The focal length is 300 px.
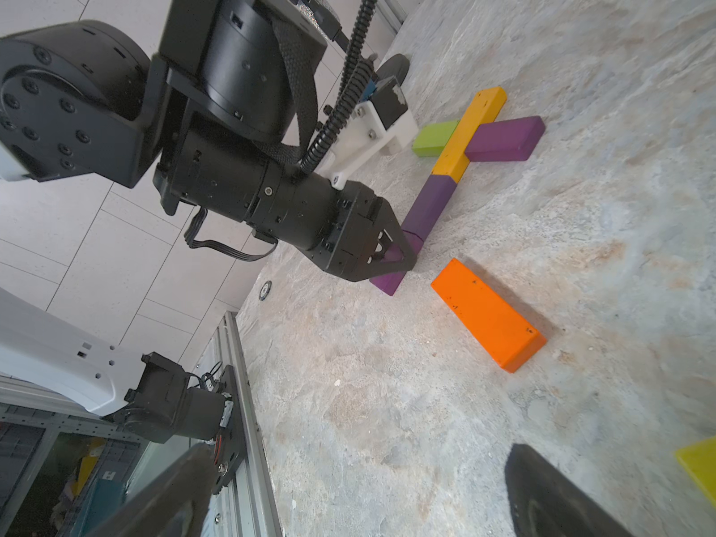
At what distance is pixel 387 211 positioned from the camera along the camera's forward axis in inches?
10.05

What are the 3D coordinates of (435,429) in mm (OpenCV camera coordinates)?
(54, 106, 207)

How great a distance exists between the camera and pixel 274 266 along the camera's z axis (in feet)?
2.064

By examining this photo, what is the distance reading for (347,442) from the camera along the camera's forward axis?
0.263 meters

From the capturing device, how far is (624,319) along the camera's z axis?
0.156 m

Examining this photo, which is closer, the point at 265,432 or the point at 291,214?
the point at 291,214

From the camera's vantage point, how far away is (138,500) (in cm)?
6.7

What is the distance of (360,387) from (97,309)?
2.190ft

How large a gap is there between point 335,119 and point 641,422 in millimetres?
222

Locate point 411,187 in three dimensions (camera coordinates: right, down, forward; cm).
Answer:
(6.4, -8.9, 36.7)

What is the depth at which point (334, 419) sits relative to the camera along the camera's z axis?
289 millimetres

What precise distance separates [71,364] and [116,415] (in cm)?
8.3

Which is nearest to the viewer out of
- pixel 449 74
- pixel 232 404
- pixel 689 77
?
pixel 689 77

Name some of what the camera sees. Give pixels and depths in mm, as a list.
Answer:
- purple block [388,282]: 300 mm
- lime block [434,138]: 348 mm

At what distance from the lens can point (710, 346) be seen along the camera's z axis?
13.0cm

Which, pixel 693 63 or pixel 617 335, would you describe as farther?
pixel 693 63

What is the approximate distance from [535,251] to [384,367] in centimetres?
15.0

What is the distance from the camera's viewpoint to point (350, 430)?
26.6cm
